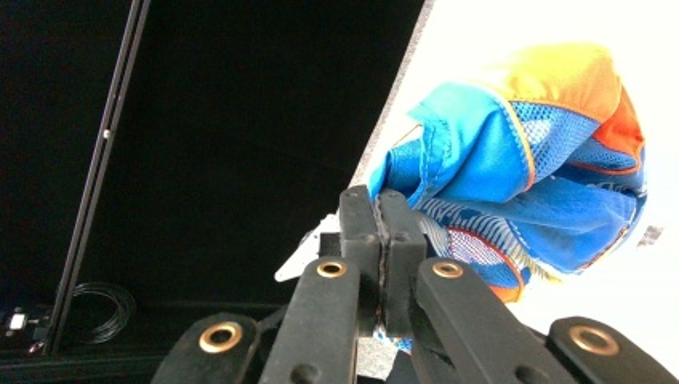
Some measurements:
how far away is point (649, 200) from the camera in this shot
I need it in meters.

0.295 meters

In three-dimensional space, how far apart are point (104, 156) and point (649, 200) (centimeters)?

117.0 centimeters

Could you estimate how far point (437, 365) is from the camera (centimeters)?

6.9 centimeters

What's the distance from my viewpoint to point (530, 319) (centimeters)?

36.0 centimeters

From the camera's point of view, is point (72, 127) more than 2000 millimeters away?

no

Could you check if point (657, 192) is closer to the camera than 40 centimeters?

yes

